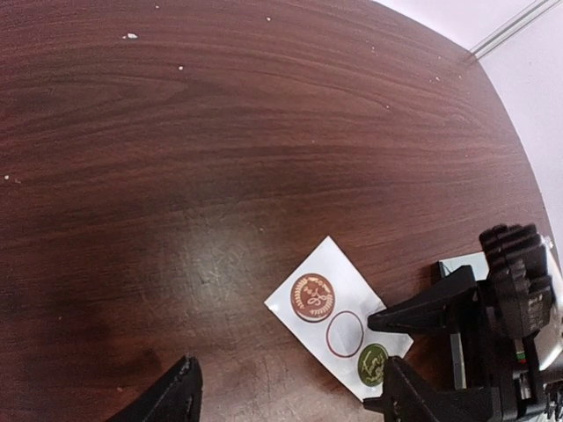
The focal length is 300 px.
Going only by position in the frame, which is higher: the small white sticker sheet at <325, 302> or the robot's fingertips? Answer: the small white sticker sheet at <325, 302>
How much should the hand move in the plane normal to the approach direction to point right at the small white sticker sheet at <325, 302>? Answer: 2.3 centimetres right, 4.3 centimetres down
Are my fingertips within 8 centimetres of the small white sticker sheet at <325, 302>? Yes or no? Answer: no
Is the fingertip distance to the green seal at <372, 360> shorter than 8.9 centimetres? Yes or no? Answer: no
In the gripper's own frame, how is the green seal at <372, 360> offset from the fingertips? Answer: 5.9 centimetres right, 8.7 centimetres down, 7.2 centimetres forward
